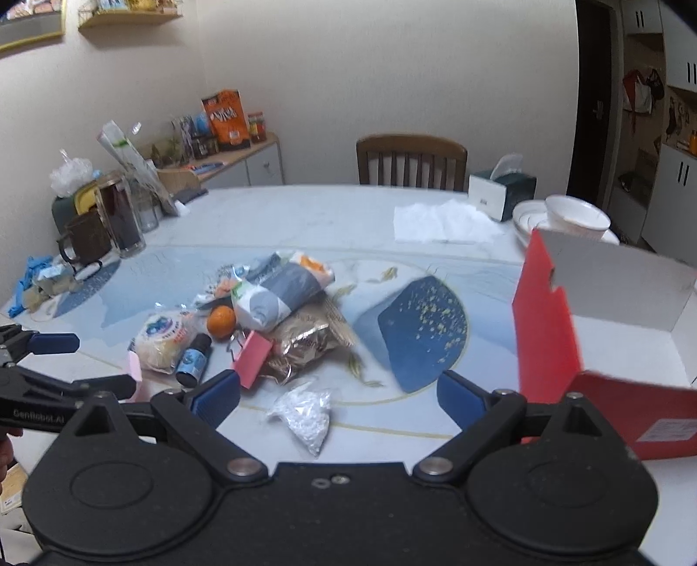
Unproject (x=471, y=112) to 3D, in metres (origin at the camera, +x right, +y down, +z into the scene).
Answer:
(0.506, -0.720, 1.035)

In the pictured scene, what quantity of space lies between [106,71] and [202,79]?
1.852 ft

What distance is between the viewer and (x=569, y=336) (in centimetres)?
17.5

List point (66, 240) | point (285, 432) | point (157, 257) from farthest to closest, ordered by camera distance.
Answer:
point (66, 240), point (157, 257), point (285, 432)

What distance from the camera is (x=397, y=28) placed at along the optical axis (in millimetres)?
897

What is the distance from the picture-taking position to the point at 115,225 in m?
0.508

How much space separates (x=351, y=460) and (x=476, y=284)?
279 millimetres

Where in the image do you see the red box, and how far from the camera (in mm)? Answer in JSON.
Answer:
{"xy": [609, 321], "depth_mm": 312}

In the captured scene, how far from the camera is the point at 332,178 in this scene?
135.1cm

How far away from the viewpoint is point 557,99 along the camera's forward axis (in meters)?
0.883

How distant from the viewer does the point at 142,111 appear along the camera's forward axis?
0.866m

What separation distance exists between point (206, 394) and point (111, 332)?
1.258 ft

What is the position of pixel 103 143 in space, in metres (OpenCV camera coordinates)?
(-0.590, -0.383, 0.576)

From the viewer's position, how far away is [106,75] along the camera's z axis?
662 millimetres

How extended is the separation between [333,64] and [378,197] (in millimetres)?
818

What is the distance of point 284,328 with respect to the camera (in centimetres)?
30.5

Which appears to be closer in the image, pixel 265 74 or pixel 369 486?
pixel 369 486

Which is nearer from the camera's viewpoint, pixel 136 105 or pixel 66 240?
pixel 66 240
